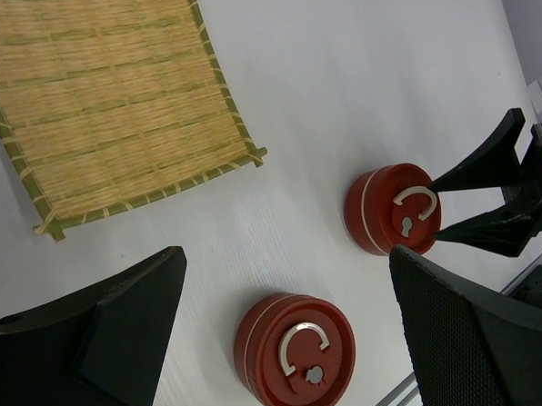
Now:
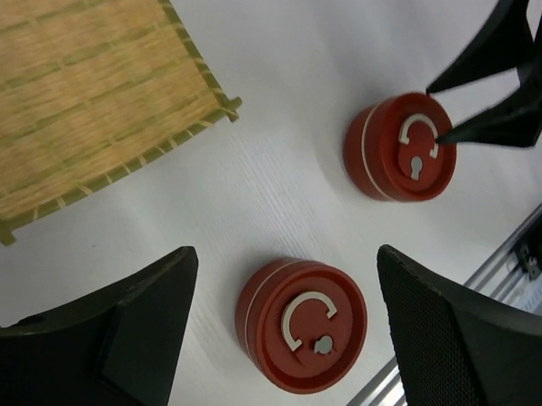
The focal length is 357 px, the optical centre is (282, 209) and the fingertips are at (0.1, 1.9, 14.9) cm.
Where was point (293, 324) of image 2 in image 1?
[289, 351]
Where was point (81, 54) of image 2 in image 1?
[144, 96]
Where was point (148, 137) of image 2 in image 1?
[185, 169]
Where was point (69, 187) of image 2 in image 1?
[114, 201]
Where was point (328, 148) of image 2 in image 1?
[332, 202]
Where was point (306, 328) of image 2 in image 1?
[300, 356]
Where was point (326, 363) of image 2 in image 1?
[315, 393]
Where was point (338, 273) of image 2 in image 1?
[332, 308]
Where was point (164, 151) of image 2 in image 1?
[196, 183]
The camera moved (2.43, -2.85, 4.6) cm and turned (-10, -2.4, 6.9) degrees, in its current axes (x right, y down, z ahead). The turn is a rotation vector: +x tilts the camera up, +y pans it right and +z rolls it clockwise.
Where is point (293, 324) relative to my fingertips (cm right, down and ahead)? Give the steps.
In image 1: (289, 351)
Lens distortion: small
Corrected for the turn = (289, 351) rotated by (10, 2.4, -6.9) degrees = (316, 281)
Shift in y = 281 − 324 = -43 px
Pixels from centre = 281 − 209 = 72 px
Depth = (focal length × move down − pixels from centre × move ahead) ÷ shift = (357 × (-2.85) − 72 × 4.6) ÷ (-43) = (-1017.45 − 331.2) ÷ (-43) = -1348.65 ÷ (-43) = 31.4 cm
Right of the camera = (x − centre x) × depth ÷ focal length = (293 − 282) × 31.4 ÷ 357 = 1.0 cm
Down from the camera = (y − centre y) × depth ÷ focal length = (324 − 209) × 31.4 ÷ 357 = 10.1 cm
From the fingertips = (right, down, depth) − fingertips = (1.0, 10.1, 31.4) − (0.1, 1.9, 14.9) = (0.9, 8.2, 16.5) cm
Between the fingers? no
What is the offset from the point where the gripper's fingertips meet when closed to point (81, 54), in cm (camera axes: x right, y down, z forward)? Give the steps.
In image 1: (144, 96)
Lens distortion: small
Corrected for the turn = (144, 96) rotated by (10, 2.4, -6.9) degrees = (135, 44)
Shift in x = 135 − 81 = 54 px
Pixels from centre = 135 − 282 = -147 px
Depth = (focal length × move right − pixels from centre × move ahead) ÷ shift = (357 × 2.43 − (-147) × 4.6) ÷ 54 = (867.51 − (-676.2)) ÷ 54 = 1543.71 ÷ 54 = 28.6 cm
Right of the camera ≈ -16.4 cm
Down from the camera ≈ -12.6 cm
From the fingertips = (right, down, depth) − fingertips = (-16.4, -12.6, 28.6) − (0.1, 1.9, 14.9) = (-16.5, -14.5, 13.7) cm
Between the fingers? no
